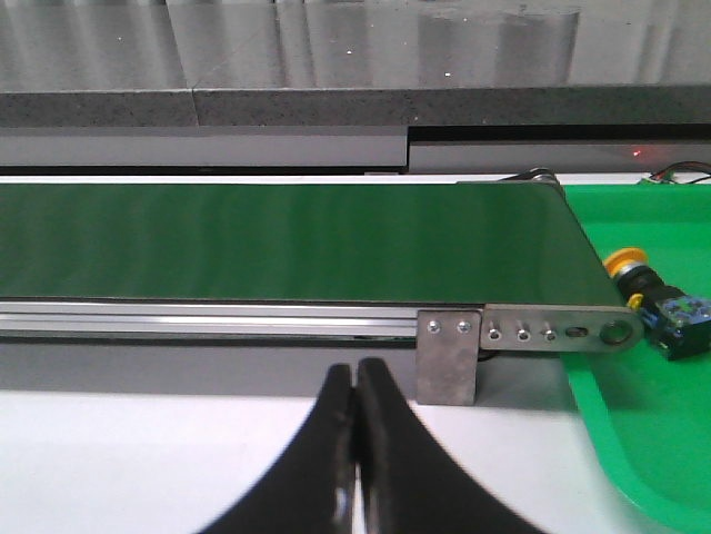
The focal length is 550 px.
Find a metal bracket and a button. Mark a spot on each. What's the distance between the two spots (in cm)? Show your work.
Metal bracket: pixel (450, 356), depth ~ 30.3 cm
Button: pixel (656, 302), depth ~ 34.7 cm
Gap in the image plane ~ 13.9 cm
Depth gap = 34.7 - 30.3 = 4.4 cm
Total distance = sqrt(gap in the image plane**2 + depth gap**2) = sqrt(13.9**2 + 4.4**2) = 14.6 cm
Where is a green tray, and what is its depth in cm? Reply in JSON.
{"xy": [650, 446], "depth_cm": 29.1}
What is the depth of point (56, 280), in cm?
32.0
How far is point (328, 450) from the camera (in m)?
0.079
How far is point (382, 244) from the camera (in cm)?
34.3
